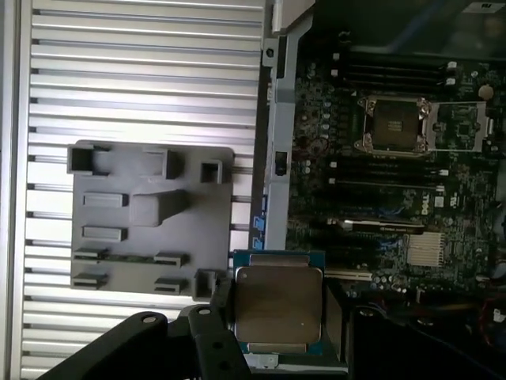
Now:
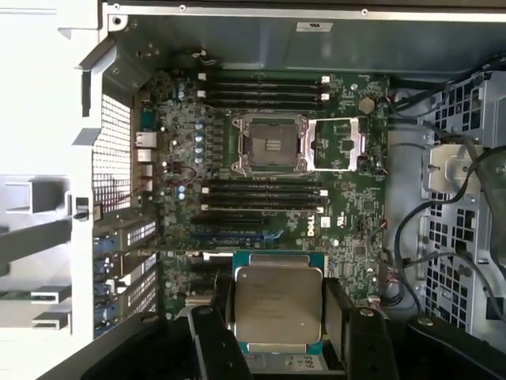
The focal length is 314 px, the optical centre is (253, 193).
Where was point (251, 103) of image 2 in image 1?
[376, 85]
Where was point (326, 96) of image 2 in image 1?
[453, 80]
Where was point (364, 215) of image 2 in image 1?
[476, 197]
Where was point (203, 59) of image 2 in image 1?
[341, 39]
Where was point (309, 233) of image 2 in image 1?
[423, 212]
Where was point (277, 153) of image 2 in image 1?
[398, 133]
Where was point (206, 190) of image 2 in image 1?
[335, 164]
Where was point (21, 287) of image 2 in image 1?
[139, 253]
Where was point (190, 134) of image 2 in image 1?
[316, 111]
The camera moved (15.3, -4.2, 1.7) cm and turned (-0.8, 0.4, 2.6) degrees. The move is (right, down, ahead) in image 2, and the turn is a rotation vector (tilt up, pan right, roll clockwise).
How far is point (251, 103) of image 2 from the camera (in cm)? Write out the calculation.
In image 1: (376, 85)
Lens distortion: small
With the camera's turn undone = (376, 85) rotated by (0.8, -0.4, -2.6) degrees = (369, 75)
Disparity in x = 369 - 251 = 118 px
Pixels from centre = 369 - 253 = 116 px
Depth = (focal length × move right - pixels from centre × move ahead) / disparity = (314 × 15.3 - 116 × 1.7) / 118 = (4804.2 - 197.2) / 118 = 4607 / 118 = 39.0 cm
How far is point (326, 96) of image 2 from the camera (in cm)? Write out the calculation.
In image 1: (453, 80)
Lens distortion: small
With the camera's turn undone = (453, 80) rotated by (0.8, -0.4, -2.6) degrees = (446, 67)
Disparity in x = 446 - 326 = 120 px
Pixels from centre = 446 - 253 = 193 px
Depth = (focal length × move right - pixels from centre × move ahead) / disparity = (314 × 15.3 - 193 × 1.7) / 120 = (4804.2 - 328.1) / 120 = 4476.1 / 120 = 37.3 cm
